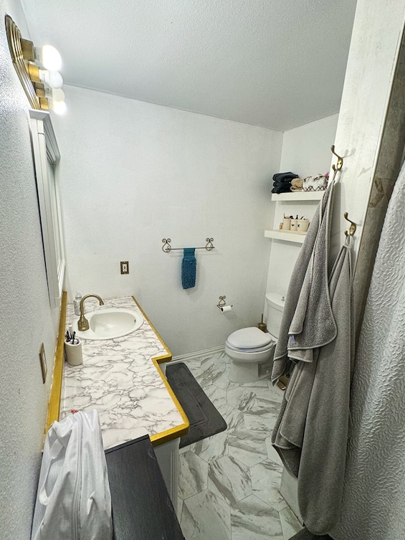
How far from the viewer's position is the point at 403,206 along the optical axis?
87cm

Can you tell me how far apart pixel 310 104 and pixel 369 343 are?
5.94 feet

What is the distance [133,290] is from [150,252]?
1.23ft

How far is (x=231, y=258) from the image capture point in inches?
102

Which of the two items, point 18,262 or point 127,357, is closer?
point 18,262

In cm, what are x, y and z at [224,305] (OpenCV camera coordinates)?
(23, 39, 265)

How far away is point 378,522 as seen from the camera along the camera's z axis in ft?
3.23

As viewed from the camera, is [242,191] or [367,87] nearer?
[367,87]

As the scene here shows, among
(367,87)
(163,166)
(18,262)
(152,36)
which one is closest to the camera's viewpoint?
(18,262)

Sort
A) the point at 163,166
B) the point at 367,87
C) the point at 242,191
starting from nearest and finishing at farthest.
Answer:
the point at 367,87, the point at 163,166, the point at 242,191

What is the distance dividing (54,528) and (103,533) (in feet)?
0.35

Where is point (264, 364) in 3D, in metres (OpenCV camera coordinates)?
(0.63, 0.96, 2.45)

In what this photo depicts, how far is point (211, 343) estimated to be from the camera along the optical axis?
272cm

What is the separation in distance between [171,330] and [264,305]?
113 centimetres

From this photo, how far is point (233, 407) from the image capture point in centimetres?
202

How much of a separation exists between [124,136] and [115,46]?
642 millimetres

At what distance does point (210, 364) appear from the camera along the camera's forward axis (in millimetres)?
2548

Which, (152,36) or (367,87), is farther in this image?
(152,36)

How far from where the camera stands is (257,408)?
6.67ft

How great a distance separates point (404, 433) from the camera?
2.91 ft

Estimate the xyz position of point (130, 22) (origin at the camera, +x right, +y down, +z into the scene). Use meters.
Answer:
(-0.34, -1.16, 1.15)

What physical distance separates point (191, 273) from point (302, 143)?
161 cm

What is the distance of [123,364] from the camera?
1251mm
